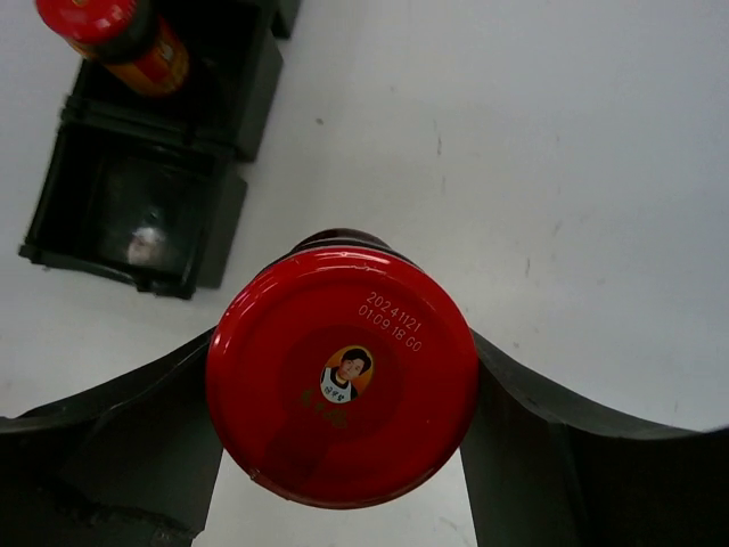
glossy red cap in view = Yes.
